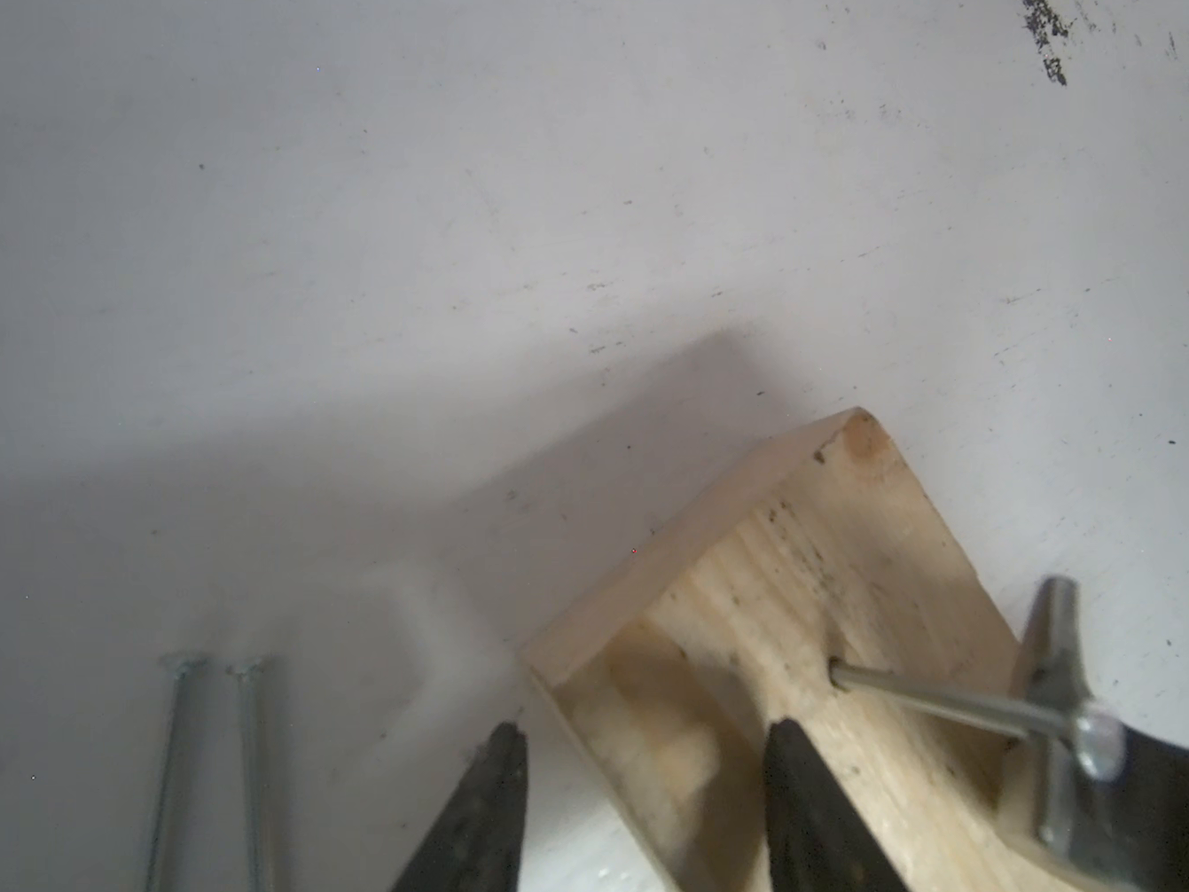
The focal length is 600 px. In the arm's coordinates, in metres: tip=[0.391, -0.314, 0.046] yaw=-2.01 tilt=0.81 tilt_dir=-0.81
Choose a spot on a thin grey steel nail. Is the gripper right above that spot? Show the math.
Thin grey steel nail: pixel (185, 661)
Spot straight below the gripper: (640, 748)
Offset right in the picture ≈ -0.072 m
Offset up in the picture ≈ 0.012 m
Picture right, in the arm's axes = (cos(yaw), sin(yaw)) = (cos(-2.01), sin(-2.01)) = (-0.425, -0.905)
Picture up, in the arm's axes = (-sin(yaw), cos(yaw)) = (0.905, -0.425)
Move = offset right * picture right + offset up * picture up = -0.072 * (-0.425, -0.905) + 0.012 * (0.905, -0.425) = (0.041, 0.060) m
Goal = tip + move = (0.391, -0.314) + (0.041, 0.060) = (0.432, -0.254) m
Distance to move = sqrt(0.041^2 + 0.060^2) = 0.073 m
Lined up (within 0.02 m)? 0.073 >= 0.02, so no
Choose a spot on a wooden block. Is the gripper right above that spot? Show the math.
Wooden block: pixel (812, 561)
Spot straight below the gripper: (640, 748)
Offset right in the picture ≈ 0.030 m
Offset up in the picture ≈ 0.027 m
Picture right, in the arm's axes = (cos(yaw), sin(yaw)) = (cos(-2.01), sin(-2.01)) = (-0.425, -0.905)
Picture up, in the arm's axes = (-sin(yaw), cos(yaw)) = (0.905, -0.425)
Move = offset right * picture right + offset up * picture up = 0.030 * (-0.425, -0.905) + 0.027 * (0.905, -0.425) = (0.012, -0.039) m
Goal = tip + move = (0.391, -0.314) + (0.012, -0.039) = (0.403, -0.353) m
Distance to move = sqrt(0.012^2 + (-0.039)^2) = 0.041 m
Lined up (within 0.02 m)? 0.041 >= 0.02, so no
